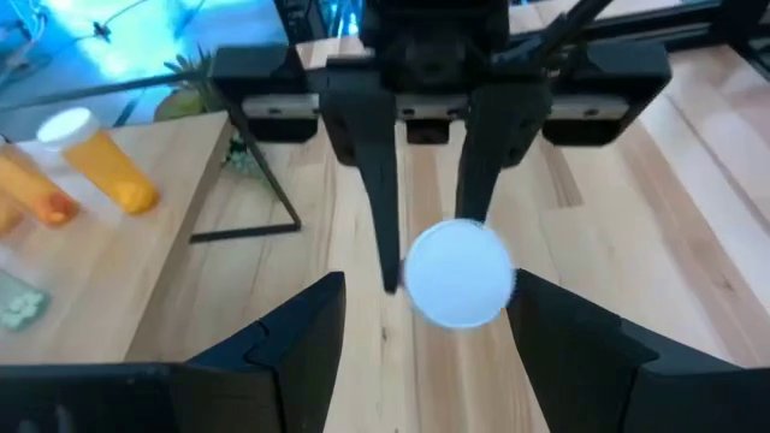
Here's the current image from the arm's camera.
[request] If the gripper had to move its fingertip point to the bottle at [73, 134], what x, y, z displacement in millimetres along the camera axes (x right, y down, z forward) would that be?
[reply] (-166, -62, 81)
